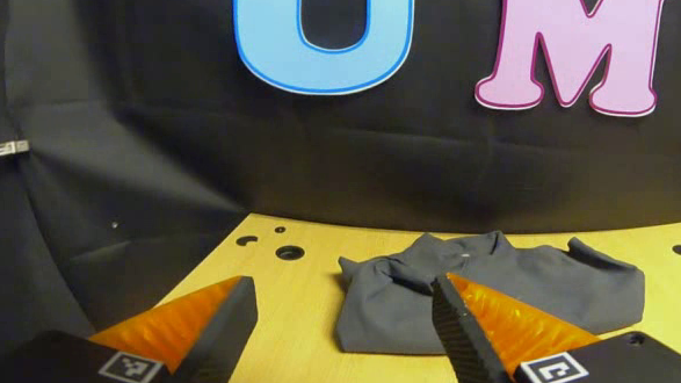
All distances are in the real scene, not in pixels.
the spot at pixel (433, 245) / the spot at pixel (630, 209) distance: 445 mm.
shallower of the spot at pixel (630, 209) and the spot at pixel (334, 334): The spot at pixel (334, 334).
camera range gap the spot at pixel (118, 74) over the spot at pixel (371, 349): 192 mm.
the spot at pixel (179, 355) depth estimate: 101 mm.
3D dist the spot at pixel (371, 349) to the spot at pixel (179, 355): 384 mm.
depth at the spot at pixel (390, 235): 736 mm.
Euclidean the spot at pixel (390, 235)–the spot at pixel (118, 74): 662 mm.
